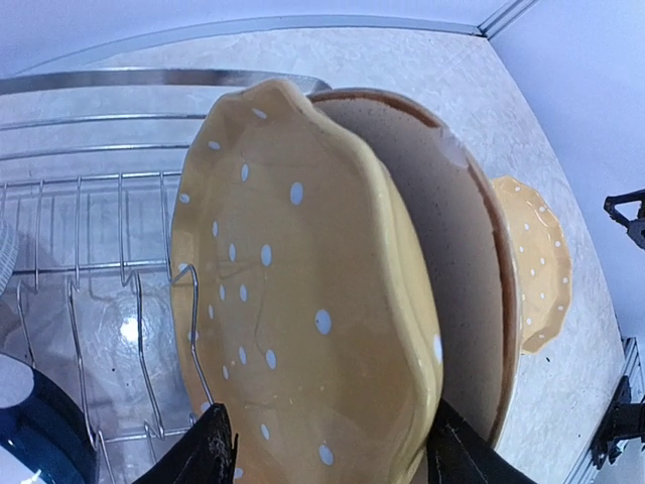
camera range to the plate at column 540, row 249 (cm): 37.0
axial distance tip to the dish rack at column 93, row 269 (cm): 12.1
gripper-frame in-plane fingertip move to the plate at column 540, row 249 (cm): 25.8 to the right, 8.3 down
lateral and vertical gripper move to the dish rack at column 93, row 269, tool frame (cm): 16.1 to the left, 2.3 down
